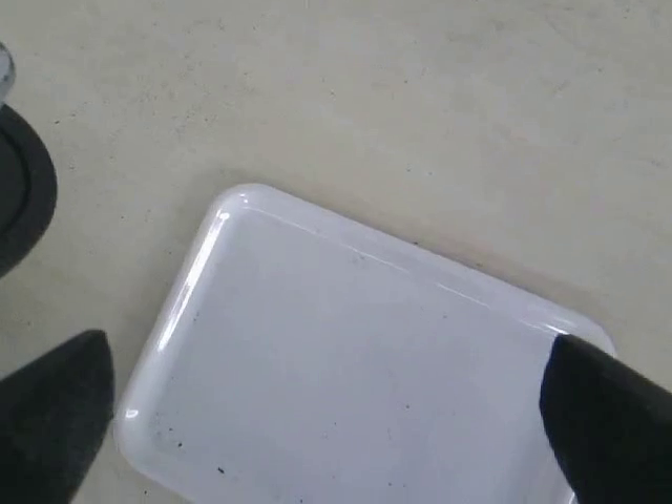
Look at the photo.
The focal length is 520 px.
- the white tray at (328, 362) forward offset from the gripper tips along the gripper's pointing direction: 6.7 in
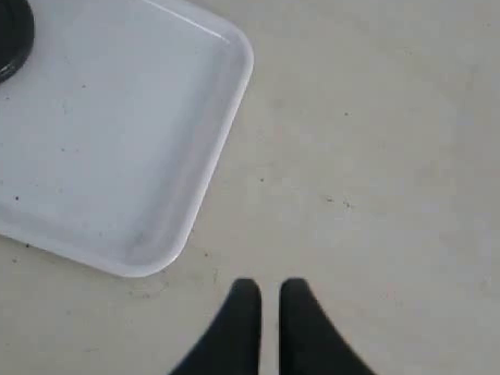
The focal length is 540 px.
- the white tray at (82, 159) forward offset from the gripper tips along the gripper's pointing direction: 8.6 in
